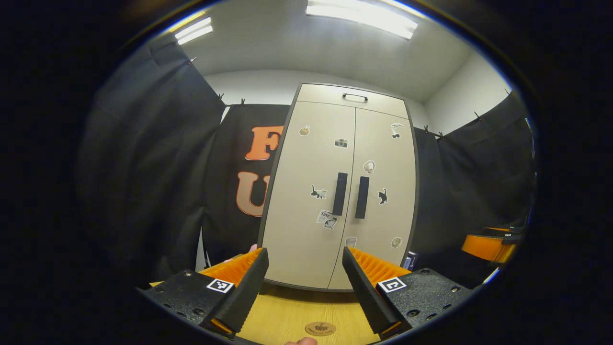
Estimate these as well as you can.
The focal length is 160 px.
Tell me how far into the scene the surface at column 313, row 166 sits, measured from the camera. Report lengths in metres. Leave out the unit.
0.505
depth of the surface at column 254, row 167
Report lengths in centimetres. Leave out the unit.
100.9
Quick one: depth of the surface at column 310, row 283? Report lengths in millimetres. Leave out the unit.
425
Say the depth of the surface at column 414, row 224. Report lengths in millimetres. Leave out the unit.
419
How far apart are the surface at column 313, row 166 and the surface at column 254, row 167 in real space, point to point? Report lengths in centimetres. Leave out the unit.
63.0
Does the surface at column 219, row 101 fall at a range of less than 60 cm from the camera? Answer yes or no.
No.
